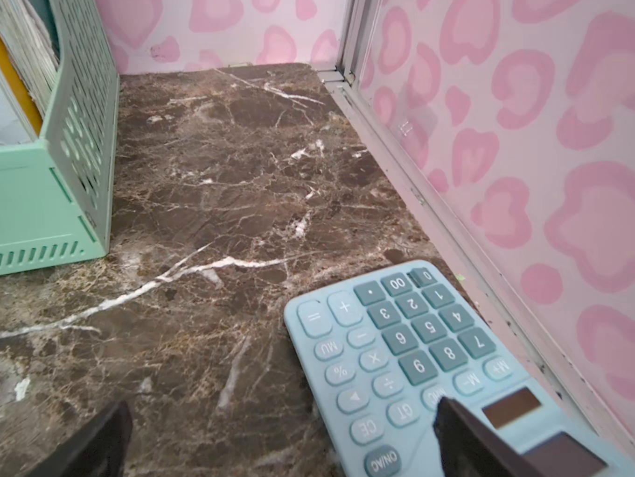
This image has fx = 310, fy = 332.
How far off is the point at (x=565, y=351) from whoever took this picture, in millimeters? Roughly is fine. Just the number.
Answer:
292
How much farther than the blue calculator at (x=408, y=362) is the point at (x=392, y=249) from the camera, in millimeters? Roughly is fine. Just the number.
Answer:
81
